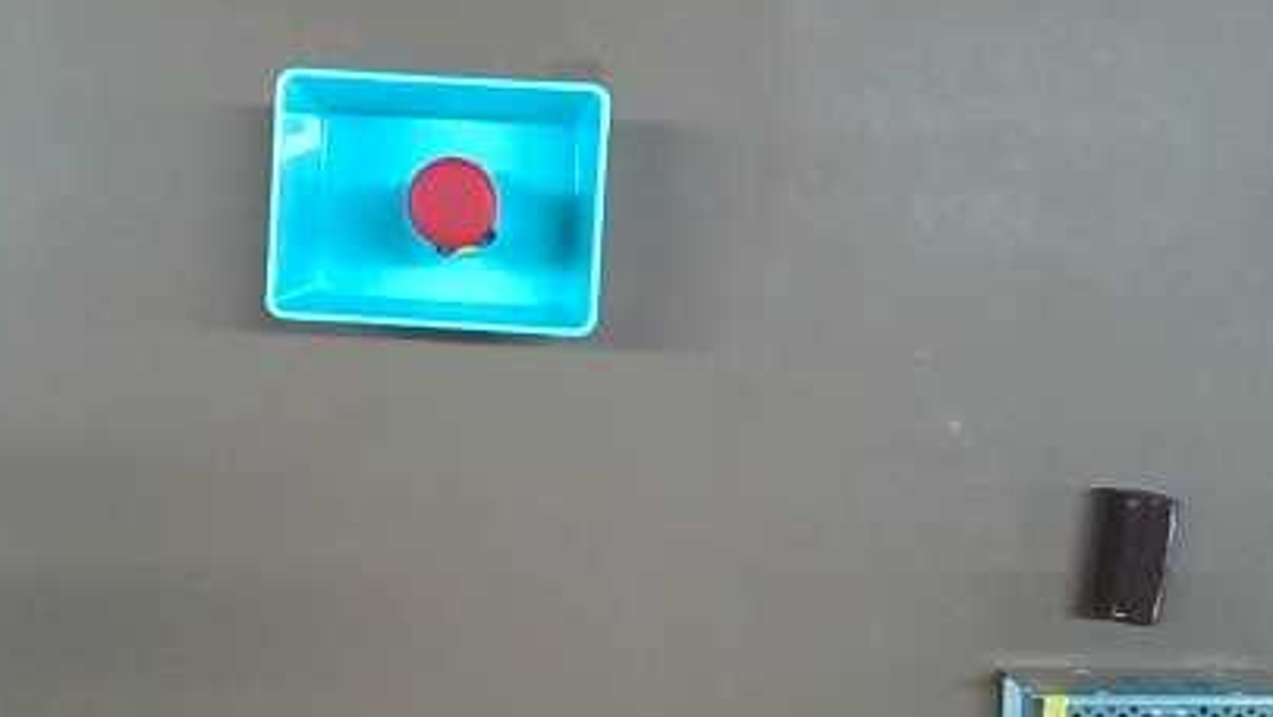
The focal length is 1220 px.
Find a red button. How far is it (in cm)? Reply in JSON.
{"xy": [451, 196], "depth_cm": 51.4}
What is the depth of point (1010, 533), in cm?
59.0
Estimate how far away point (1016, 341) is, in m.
0.585
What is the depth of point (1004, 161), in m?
0.581
